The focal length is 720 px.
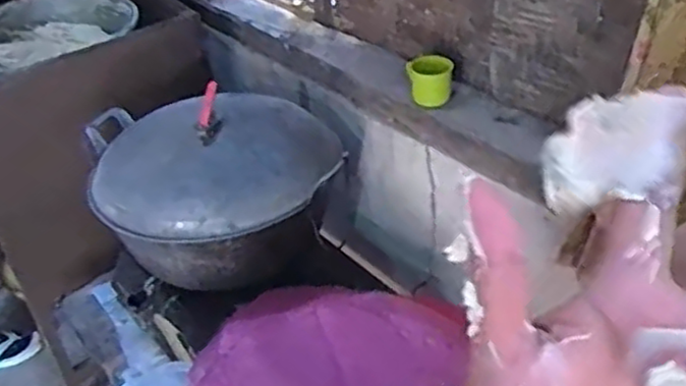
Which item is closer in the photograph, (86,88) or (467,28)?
(467,28)

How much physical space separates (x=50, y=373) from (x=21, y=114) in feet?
2.569

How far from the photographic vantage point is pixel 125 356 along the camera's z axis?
145.4cm

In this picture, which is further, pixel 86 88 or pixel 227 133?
pixel 86 88

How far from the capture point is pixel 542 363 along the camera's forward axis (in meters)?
0.217

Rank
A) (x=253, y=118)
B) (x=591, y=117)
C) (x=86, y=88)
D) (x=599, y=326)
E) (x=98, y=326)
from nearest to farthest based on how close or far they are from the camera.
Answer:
(x=599, y=326)
(x=591, y=117)
(x=253, y=118)
(x=98, y=326)
(x=86, y=88)

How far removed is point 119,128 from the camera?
59.90 inches

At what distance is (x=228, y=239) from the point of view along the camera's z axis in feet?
3.995

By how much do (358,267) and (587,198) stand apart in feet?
3.782

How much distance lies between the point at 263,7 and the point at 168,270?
80.0 centimetres

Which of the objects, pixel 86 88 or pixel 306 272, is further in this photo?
pixel 86 88

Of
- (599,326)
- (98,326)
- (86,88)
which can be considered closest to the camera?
(599,326)

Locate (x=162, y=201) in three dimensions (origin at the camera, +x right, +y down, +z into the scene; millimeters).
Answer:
(-315, 14, 1253)

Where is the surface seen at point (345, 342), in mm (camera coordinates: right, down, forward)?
(4, 248, 1188)

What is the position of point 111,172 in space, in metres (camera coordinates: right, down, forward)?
(-0.430, -0.038, 1.337)

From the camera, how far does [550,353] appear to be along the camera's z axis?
0.718ft

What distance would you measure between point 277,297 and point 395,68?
20.09 inches

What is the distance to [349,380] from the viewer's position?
111.9 cm

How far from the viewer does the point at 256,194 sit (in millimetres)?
1246

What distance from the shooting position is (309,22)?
1755 mm

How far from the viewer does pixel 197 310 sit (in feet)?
4.681

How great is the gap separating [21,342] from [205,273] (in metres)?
1.164

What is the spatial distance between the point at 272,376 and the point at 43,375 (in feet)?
3.943
